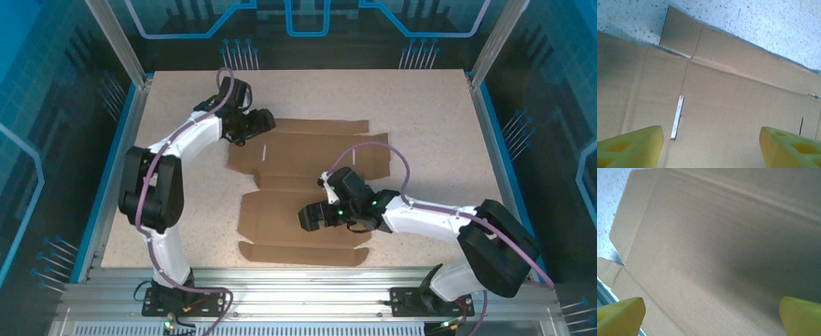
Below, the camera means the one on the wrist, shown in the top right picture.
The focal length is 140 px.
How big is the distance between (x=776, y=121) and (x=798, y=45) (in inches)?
6.45

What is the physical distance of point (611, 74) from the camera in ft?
0.48

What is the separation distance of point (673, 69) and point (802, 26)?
0.28m

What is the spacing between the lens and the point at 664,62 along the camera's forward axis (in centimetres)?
16.8

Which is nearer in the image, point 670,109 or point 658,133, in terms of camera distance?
point 658,133

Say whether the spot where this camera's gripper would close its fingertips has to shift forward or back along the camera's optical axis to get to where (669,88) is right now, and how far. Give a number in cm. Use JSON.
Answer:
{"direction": "forward", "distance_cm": 8.0}

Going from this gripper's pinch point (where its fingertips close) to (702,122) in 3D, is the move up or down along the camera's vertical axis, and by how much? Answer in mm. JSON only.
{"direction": "down", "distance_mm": 21}

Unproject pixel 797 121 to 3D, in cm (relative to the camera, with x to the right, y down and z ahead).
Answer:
(19.2, 8.3, 29.3)

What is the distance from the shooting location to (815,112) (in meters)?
0.32

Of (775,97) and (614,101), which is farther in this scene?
(775,97)

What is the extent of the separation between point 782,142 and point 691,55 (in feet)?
0.48

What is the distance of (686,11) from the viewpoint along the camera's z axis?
0.18m

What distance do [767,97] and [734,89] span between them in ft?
0.25

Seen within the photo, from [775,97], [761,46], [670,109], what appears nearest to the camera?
[670,109]

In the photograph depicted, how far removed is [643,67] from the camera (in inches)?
6.22

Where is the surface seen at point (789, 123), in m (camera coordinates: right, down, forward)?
(0.168, 0.082, 0.281)

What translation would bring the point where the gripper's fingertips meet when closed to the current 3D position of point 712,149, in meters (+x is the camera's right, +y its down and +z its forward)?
(0.004, 0.065, 0.112)

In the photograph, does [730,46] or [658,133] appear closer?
[658,133]

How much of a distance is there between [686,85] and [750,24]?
0.478 feet

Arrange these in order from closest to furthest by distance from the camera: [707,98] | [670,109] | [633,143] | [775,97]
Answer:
[633,143] → [670,109] → [707,98] → [775,97]

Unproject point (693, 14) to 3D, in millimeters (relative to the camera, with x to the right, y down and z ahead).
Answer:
(-20, -92, 180)

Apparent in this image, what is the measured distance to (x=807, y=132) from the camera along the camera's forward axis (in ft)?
1.02

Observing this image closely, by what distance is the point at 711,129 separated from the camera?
7.97 inches

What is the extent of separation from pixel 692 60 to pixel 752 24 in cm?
12.2

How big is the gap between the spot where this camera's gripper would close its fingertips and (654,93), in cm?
10.1

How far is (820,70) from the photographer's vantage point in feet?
1.05

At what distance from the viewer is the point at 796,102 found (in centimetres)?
28.7
